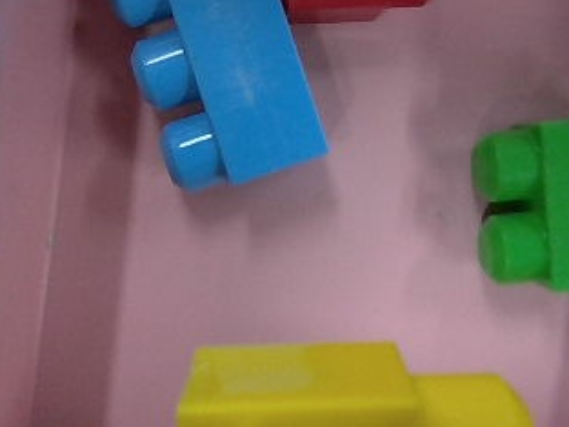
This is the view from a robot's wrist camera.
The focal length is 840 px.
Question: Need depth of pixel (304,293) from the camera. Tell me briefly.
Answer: Depth: 310 mm.

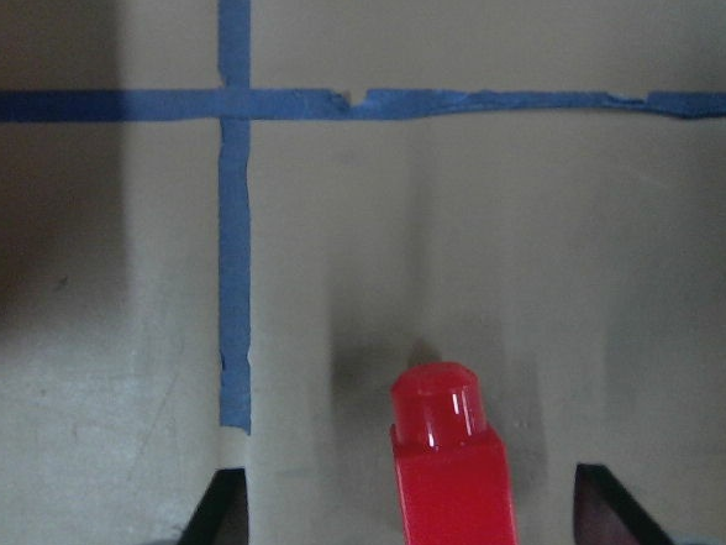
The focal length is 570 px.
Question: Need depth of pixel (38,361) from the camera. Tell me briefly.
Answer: Depth: 187 mm.

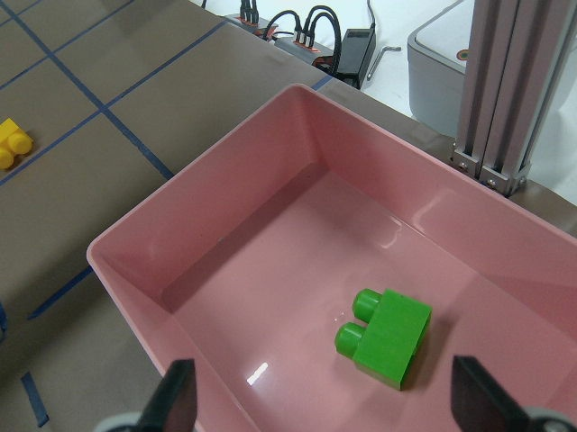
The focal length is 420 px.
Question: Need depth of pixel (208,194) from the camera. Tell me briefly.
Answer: Depth: 389 mm.

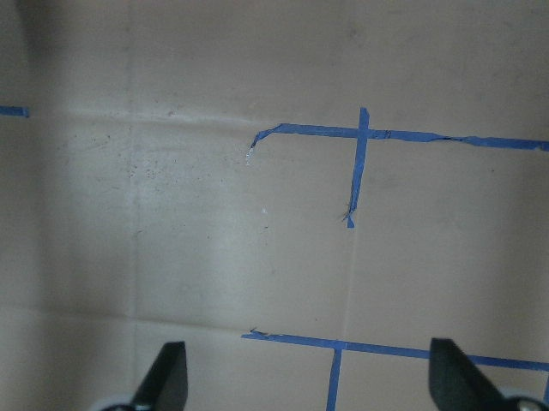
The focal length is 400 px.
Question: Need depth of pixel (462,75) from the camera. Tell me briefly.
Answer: Depth: 398 mm.

